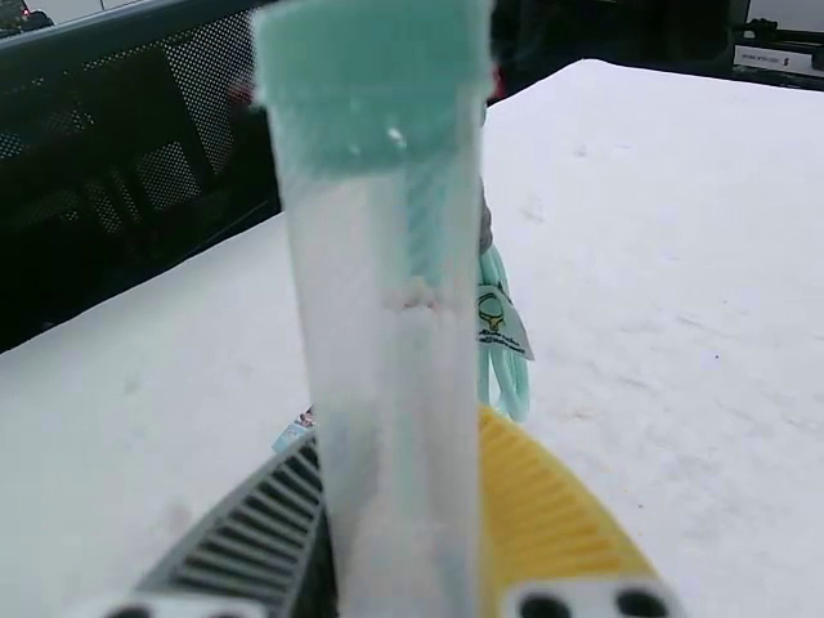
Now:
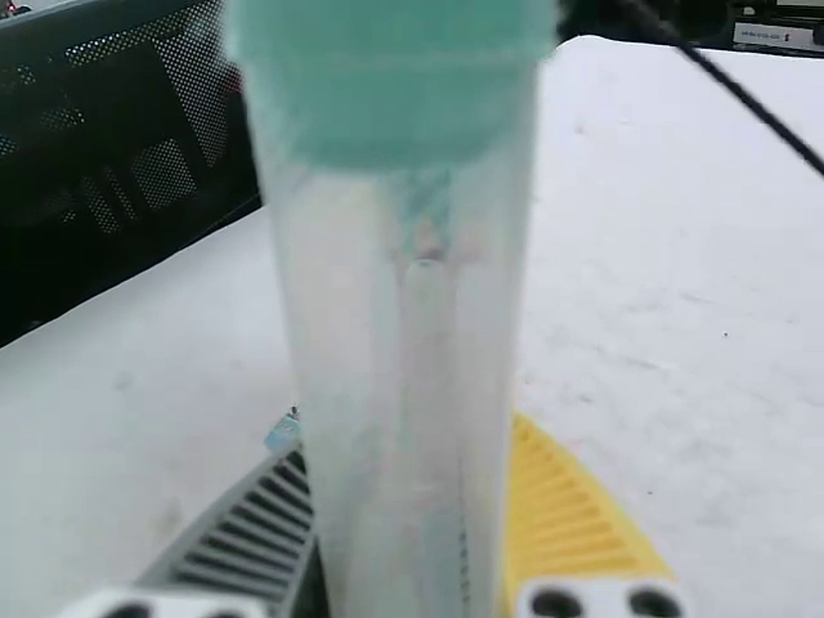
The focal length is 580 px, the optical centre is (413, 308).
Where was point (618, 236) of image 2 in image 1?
[615, 256]
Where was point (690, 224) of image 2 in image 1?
[684, 248]
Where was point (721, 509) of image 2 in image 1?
[708, 524]
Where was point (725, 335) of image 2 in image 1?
[715, 357]
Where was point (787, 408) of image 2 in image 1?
[772, 429]
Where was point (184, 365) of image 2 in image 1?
[190, 368]
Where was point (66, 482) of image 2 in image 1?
[72, 481]
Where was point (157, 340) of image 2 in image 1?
[163, 343]
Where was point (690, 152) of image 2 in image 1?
[685, 177]
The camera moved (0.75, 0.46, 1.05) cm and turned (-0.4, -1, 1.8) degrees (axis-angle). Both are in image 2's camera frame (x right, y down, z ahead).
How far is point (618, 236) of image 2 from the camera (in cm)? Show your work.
In image 1: (615, 256)
Lens distortion: small
Corrected for the turn = (615, 256) rotated by (0.4, 1, -1.8) degrees = (625, 245)
Disparity in y = 245 - 236 = 9 px, too small to triangulate
Depth ~ 36.3 cm
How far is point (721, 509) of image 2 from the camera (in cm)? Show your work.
In image 1: (708, 524)
Lens distortion: small
Corrected for the turn = (708, 524) rotated by (0.4, 1, -1.8) degrees = (727, 512)
Disparity in x = 727 - 721 = 6 px, too small to triangulate
Depth ~ 22.6 cm
